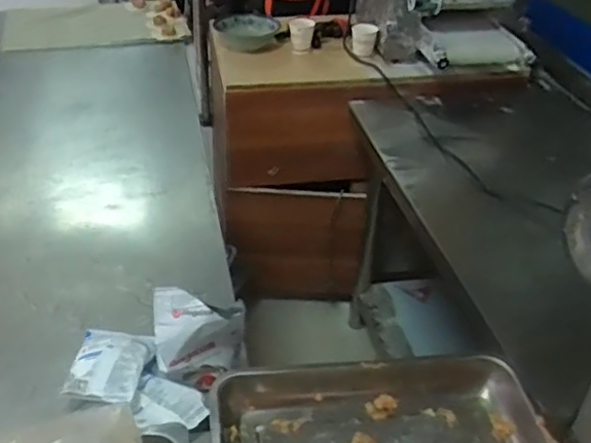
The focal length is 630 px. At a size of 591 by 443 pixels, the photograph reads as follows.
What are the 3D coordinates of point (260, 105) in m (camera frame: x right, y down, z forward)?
(-0.095, -0.316, 1.706)

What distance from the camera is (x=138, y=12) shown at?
2.13 meters

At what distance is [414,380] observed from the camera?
83.1 centimetres

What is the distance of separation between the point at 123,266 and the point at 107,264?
3.1 cm

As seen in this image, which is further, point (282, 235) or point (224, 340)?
point (282, 235)

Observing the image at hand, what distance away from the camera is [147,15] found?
2118 mm

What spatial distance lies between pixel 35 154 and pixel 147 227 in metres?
0.44

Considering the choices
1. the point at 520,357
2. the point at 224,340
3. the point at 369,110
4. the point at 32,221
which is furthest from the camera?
the point at 369,110

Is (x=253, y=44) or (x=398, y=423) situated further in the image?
(x=253, y=44)

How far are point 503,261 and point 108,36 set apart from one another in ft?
4.82

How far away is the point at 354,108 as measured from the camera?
1650 millimetres

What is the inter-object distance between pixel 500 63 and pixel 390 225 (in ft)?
1.72

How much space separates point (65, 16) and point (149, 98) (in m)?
0.72

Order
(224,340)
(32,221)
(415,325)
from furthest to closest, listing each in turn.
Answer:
(415,325)
(32,221)
(224,340)

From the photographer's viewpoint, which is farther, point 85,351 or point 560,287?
point 560,287

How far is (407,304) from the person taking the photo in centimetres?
185.7

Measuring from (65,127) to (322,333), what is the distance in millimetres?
972

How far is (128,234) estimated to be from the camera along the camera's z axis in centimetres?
116.2

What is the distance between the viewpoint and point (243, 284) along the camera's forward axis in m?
2.10

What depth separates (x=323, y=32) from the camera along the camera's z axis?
1.94m

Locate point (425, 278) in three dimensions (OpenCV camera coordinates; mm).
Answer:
(364, 159, 1819)

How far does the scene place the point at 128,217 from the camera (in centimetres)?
119.2

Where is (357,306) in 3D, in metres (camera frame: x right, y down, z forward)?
(0.185, 0.257, 1.935)
